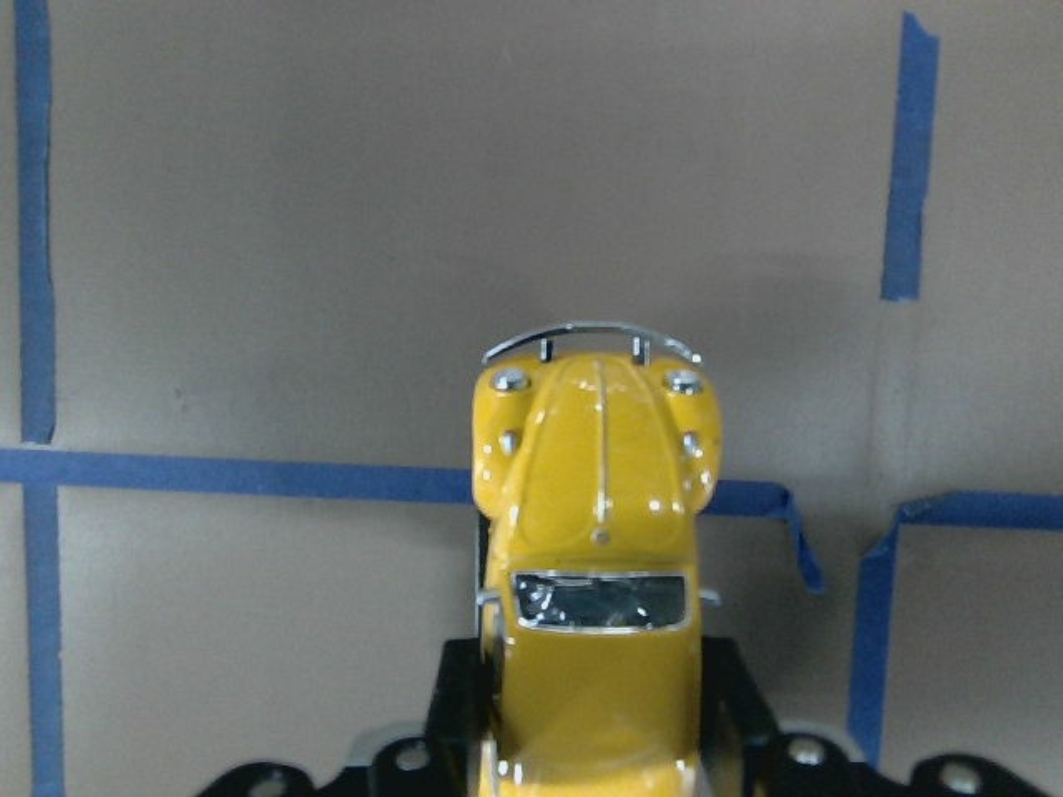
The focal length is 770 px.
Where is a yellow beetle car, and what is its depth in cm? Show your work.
Location: (595, 444)
Edges: (485, 559), (696, 559)
Size in pixels = 696 − 485 = 211 px
Actual size ≈ 3.6 cm
Depth = focal length × actual size ÷ size in pixels = 770 × 3.6 ÷ 211 = 13.1 cm
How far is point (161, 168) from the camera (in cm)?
21.4
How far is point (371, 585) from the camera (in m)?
0.22
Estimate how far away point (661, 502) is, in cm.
13.2
